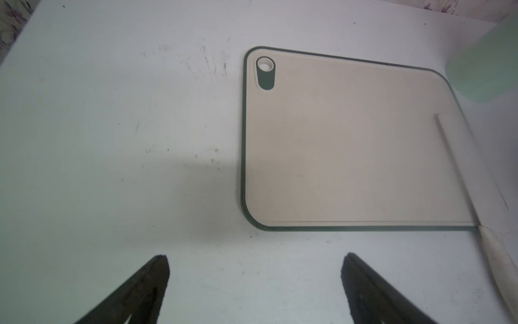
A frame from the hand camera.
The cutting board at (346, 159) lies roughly 8.6 in from the fingertips.
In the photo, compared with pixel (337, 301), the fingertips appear higher.
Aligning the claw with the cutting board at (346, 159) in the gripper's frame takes 5.1 in right and 1.2 in down.
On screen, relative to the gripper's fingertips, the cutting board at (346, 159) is higher.
